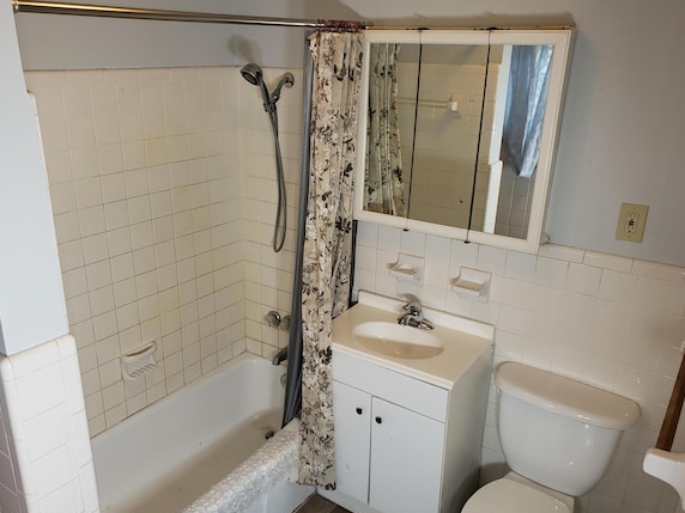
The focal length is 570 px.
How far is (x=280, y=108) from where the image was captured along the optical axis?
95.8 inches

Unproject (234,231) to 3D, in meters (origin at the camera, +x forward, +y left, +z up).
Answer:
(2.69, 0.51, 0.12)

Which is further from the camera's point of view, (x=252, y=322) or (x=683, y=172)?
(x=252, y=322)

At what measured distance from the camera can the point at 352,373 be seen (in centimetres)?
211

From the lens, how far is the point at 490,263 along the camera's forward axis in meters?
2.10

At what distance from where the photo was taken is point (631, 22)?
1.66 meters

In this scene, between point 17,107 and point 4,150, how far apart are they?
89 mm

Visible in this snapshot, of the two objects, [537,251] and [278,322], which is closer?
[537,251]

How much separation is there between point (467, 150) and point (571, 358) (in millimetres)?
817

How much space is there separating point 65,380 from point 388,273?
136cm

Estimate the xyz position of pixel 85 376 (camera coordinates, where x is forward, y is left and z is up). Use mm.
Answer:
(2166, 978, -456)

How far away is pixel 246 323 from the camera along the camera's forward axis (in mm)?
2891

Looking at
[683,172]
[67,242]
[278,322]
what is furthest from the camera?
[278,322]

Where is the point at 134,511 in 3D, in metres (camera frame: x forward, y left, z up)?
(2.27, 0.83, -1.02)

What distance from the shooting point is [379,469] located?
7.07ft

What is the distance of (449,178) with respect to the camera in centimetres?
207

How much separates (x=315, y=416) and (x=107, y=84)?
4.71ft

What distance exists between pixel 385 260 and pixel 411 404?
620 millimetres

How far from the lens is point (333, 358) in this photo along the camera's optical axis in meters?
2.14

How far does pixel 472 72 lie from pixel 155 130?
121cm

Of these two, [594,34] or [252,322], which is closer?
[594,34]

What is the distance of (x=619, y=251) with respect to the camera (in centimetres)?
185

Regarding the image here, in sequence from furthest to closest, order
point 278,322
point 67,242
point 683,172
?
1. point 278,322
2. point 67,242
3. point 683,172
